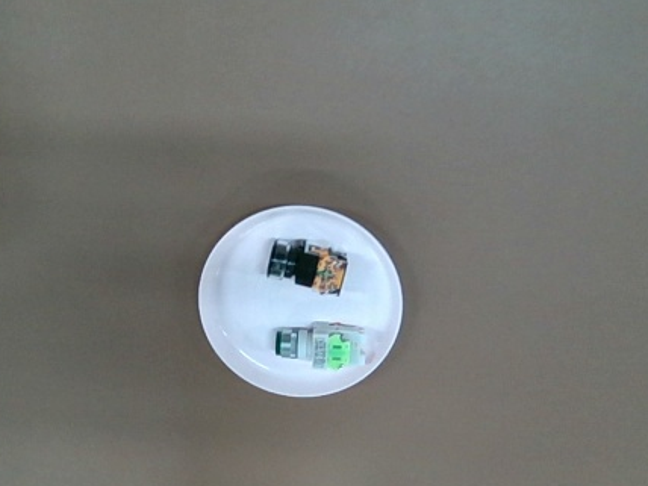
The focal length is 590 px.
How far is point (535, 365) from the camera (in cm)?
55.8
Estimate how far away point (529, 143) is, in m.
0.485
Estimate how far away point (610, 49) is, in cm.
45.6
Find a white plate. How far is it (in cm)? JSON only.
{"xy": [244, 305], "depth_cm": 54.6}
